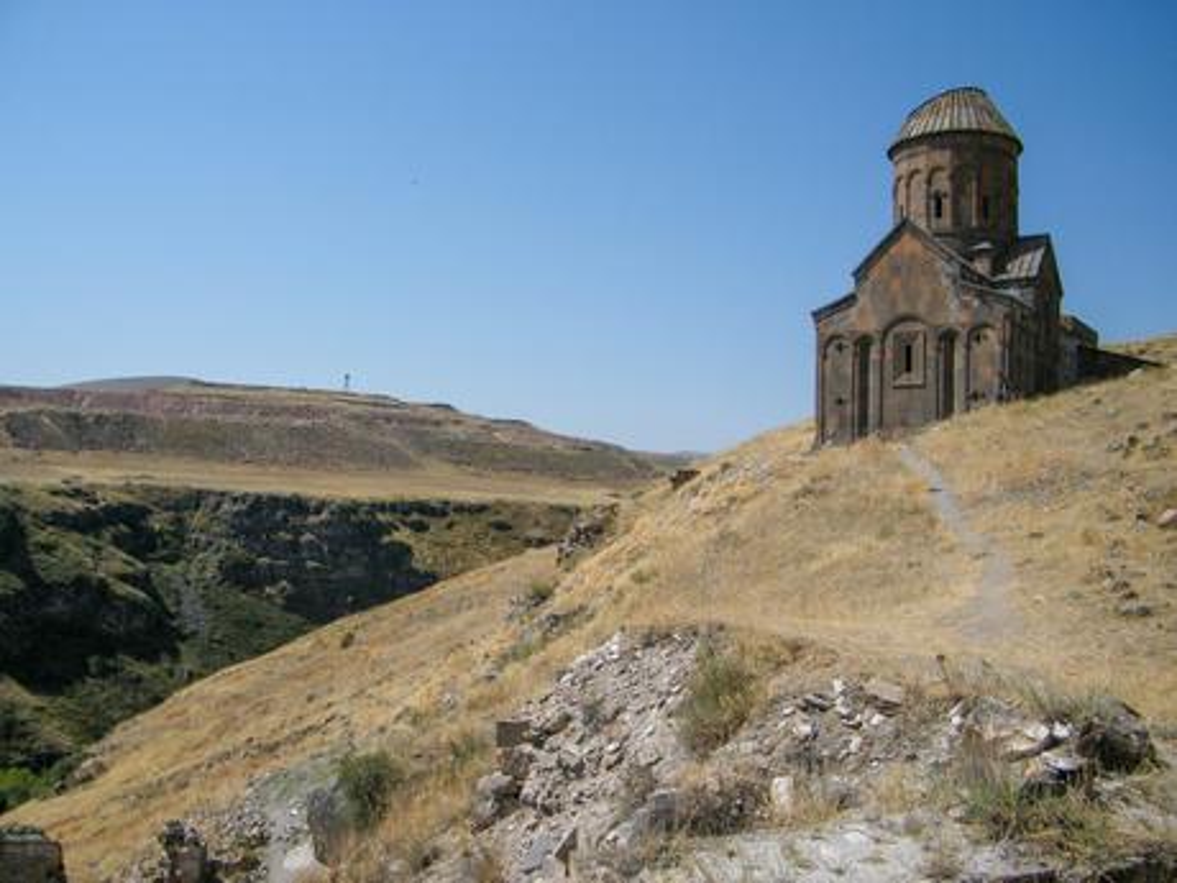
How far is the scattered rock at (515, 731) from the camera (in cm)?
1218.8
